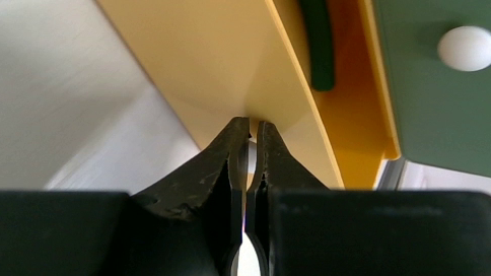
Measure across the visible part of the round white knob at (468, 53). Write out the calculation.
Physical size ≈ 1.9 cm
Opposite edges: (468, 25), (468, 71)
Size in pixels = 71 − 25 = 46 px
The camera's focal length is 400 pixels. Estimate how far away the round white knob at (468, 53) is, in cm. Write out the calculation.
Depth = focal length × physical size ÷ size in pixels = 400 × 1.9 ÷ 46 = 16.5 cm
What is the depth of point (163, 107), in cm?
17.1
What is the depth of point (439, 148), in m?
0.213
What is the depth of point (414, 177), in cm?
63.0
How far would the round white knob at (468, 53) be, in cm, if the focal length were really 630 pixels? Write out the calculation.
Depth = focal length × physical size ÷ size in pixels = 630 × 1.9 ÷ 46 = 26.0 cm
